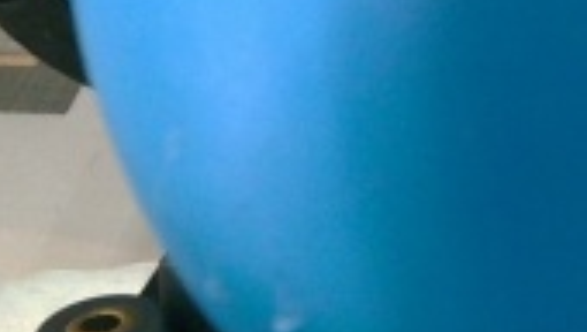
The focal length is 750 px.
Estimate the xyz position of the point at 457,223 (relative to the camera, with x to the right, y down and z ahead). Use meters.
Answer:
(0.010, 0.004, 0.046)

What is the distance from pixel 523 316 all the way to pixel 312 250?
0.57 inches

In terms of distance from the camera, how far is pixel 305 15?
1.81 inches

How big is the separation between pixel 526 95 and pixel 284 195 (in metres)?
0.017

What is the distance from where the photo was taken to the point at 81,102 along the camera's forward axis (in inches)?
55.25

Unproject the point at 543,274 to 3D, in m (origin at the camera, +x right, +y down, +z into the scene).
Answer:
(0.016, 0.007, 0.046)

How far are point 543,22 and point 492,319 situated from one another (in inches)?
0.76

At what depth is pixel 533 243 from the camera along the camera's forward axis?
0.149ft

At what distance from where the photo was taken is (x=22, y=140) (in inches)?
53.75

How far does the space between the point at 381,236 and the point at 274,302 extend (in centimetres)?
1.0

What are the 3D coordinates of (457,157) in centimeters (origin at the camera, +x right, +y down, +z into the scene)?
(1.0, -0.1, 4.5)

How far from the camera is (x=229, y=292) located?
5.6 centimetres

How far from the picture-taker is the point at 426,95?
0.044 metres

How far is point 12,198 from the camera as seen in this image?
4.214 feet

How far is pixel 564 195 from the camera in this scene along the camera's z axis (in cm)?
4.4

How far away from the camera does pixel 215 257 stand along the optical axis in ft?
0.183
